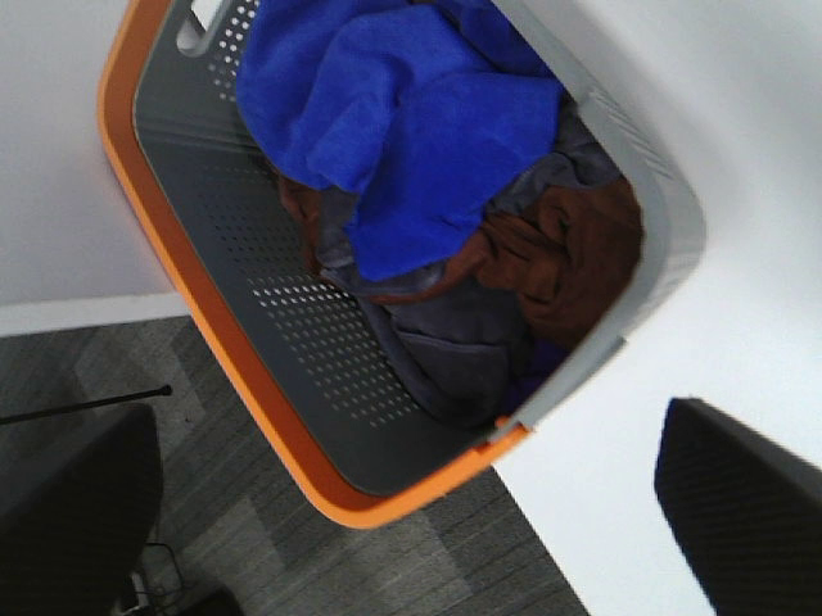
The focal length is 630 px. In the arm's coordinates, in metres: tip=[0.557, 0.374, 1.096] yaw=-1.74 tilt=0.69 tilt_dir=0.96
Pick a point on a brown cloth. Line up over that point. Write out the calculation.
Brown cloth: pixel (565, 256)
Going straight down, the gripper lands at: (731, 294)
Gap right in the picture ≈ -0.093 m
Gap up in the picture ≈ 0.023 m
Picture right, in the arm's axes = (cos(yaw), sin(yaw)) = (cos(-1.74), sin(-1.74)) = (-0.168, -0.986)
Picture up, in the arm's axes = (-sin(yaw), cos(yaw)) = (0.986, -0.168)
Move = gap right × picture right + gap up × picture up = -0.093 × (-0.168, -0.986) + 0.023 × (0.986, -0.168) = (0.038, 0.088) m
Target = tip + move = (0.557, 0.374) + (0.038, 0.088) = (0.595, 0.462) m
Distance to move = √(0.038² + 0.088²) = 0.096 m
Lined up before moving (within 0.02 m)? 0.096 ≥ 0.02, so no
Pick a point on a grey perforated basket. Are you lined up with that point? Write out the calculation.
Grey perforated basket: pixel (256, 345)
Going straight down, the gripper lands at: (731, 294)
Gap right in the picture ≈ -0.253 m
Gap up in the picture ≈ -0.040 m
Picture right, in the arm's axes = (cos(yaw), sin(yaw)) = (cos(-1.74), sin(-1.74)) = (-0.168, -0.986)
Picture up, in the arm's axes = (-sin(yaw), cos(yaw)) = (0.986, -0.168)
Move = gap right × picture right + gap up × picture up = -0.253 × (-0.168, -0.986) + (-0.040) × (0.986, -0.168) = (0.003, 0.256) m
Target = tip + move = (0.557, 0.374) + (0.003, 0.256) = (0.560, 0.630) m
Distance to move = √(0.003² + 0.256²) = 0.256 m
Lined up (within 0.02 m)? 0.256 ≥ 0.02, so no
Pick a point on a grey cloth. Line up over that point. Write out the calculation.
Grey cloth: pixel (450, 335)
Going straight down, the gripper lands at: (731, 294)
Gap right in the picture ≈ -0.164 m
Gap up in the picture ≈ -0.036 m
Picture right, in the arm's axes = (cos(yaw), sin(yaw)) = (cos(-1.74), sin(-1.74)) = (-0.168, -0.986)
Picture up, in the arm's axes = (-sin(yaw), cos(yaw)) = (0.986, -0.168)
Move = gap right × picture right + gap up × picture up = -0.164 × (-0.168, -0.986) + (-0.036) × (0.986, -0.168) = (-0.008, 0.168) m
Target = tip + move = (0.557, 0.374) + (-0.008, 0.168) = (0.549, 0.542) m
Distance to move = √((-0.008)² + 0.168²) = 0.168 m
Lined up before moving (within 0.02 m)? 0.168 ≥ 0.02, so no
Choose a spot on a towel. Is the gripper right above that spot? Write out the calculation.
Towel: pixel (398, 116)
Going straight down, the gripper lands at: (731, 294)
Gap right in the picture ≈ -0.203 m
Gap up in the picture ≈ 0.118 m
Picture right, in the arm's axes = (cos(yaw), sin(yaw)) = (cos(-1.74), sin(-1.74)) = (-0.168, -0.986)
Picture up, in the arm's axes = (-sin(yaw), cos(yaw)) = (0.986, -0.168)
Move = gap right × picture right + gap up × picture up = -0.203 × (-0.168, -0.986) + 0.118 × (0.986, -0.168) = (0.150, 0.180) m
Target = tip + move = (0.557, 0.374) + (0.150, 0.180) = (0.707, 0.554) m
Distance to move = √(0.150² + 0.180²) = 0.234 m
Lined up (within 0.02 m)? 0.234 ≥ 0.02, so no
